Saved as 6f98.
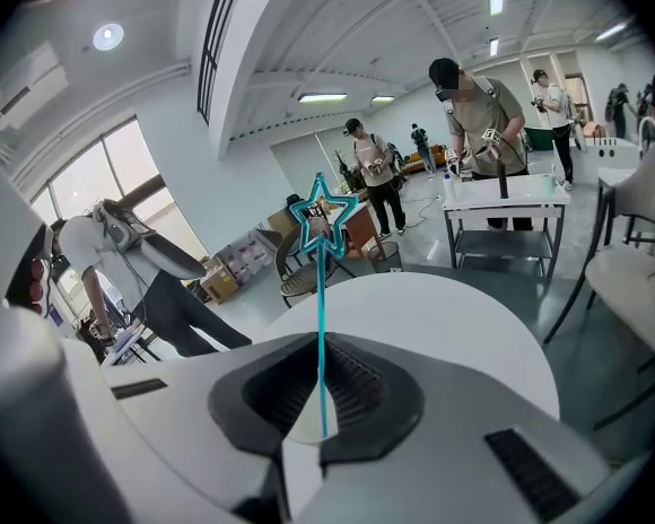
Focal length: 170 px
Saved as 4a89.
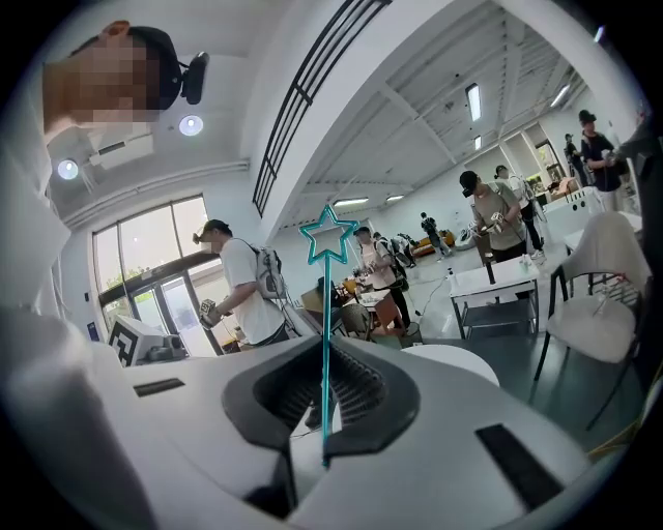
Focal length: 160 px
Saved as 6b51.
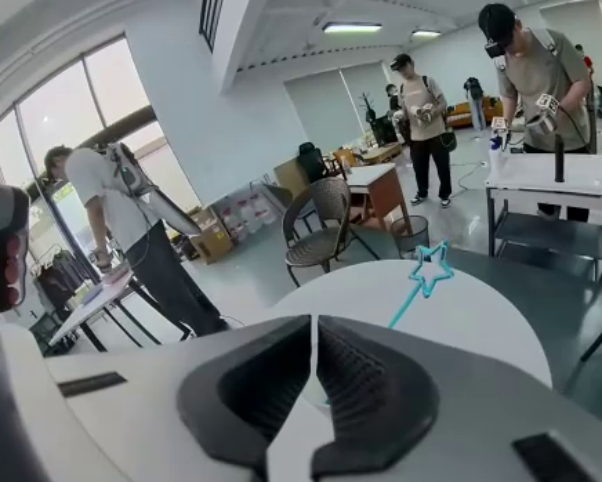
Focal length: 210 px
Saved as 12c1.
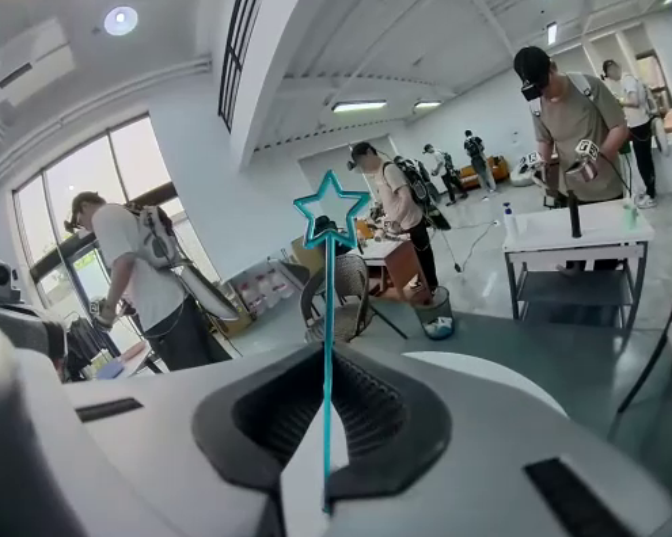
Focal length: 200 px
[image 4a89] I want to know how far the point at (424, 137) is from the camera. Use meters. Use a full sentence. The estimated depth of the point at (424, 137) from the camera is 2.37 metres.
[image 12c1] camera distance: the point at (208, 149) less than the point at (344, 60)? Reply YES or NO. NO
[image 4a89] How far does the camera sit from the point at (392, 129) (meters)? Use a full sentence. The point at (392, 129) has a depth from the camera of 1.96 metres.
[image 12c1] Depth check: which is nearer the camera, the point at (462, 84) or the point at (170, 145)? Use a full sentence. Comparing the point at (462, 84) and the point at (170, 145), the smaller distance from the camera belongs to the point at (170, 145).
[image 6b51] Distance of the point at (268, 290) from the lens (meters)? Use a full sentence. The camera is separated from the point at (268, 290) by 2.05 metres.
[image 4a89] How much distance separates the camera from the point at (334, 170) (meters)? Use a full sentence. Measured from the camera, the point at (334, 170) is 2.65 metres away.
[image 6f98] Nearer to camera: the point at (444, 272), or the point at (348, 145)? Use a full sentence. Checking the point at (444, 272) against the point at (348, 145), the one with less depth is the point at (444, 272).
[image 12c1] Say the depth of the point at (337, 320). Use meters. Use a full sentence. The point at (337, 320) has a depth from the camera of 1.27 metres.
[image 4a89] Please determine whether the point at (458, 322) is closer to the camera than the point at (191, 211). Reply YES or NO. YES
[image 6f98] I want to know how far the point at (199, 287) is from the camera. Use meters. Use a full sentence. The point at (199, 287) lies at roughly 2.94 metres from the camera.
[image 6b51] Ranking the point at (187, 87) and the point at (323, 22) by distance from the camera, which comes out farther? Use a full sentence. Between the point at (187, 87) and the point at (323, 22), the one lying at greater depth is the point at (187, 87).
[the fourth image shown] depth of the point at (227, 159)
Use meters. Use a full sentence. The point at (227, 159) sits 3.32 metres from the camera.
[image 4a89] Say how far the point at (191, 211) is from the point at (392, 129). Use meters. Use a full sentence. The point at (191, 211) and the point at (392, 129) sit about 5.15 metres from each other.
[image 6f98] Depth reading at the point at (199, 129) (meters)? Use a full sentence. Along the camera's viewing axis, the point at (199, 129) is 2.53 metres out.
